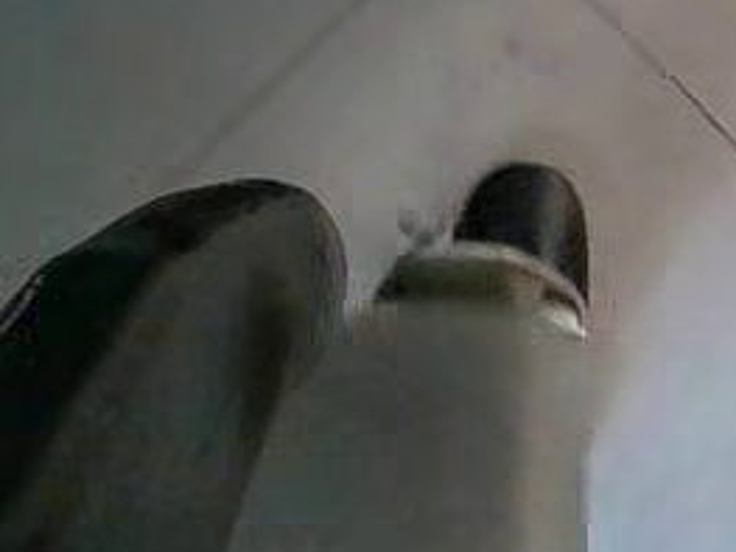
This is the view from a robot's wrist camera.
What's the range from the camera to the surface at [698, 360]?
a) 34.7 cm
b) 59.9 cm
b
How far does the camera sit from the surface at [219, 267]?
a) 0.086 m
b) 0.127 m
a
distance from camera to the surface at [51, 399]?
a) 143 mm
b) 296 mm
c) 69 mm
c
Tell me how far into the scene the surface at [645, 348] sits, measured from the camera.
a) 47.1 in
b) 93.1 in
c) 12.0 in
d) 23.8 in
d
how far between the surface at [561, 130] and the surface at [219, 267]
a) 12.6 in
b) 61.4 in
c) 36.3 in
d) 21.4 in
d
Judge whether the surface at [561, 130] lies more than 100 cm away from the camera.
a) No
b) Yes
a
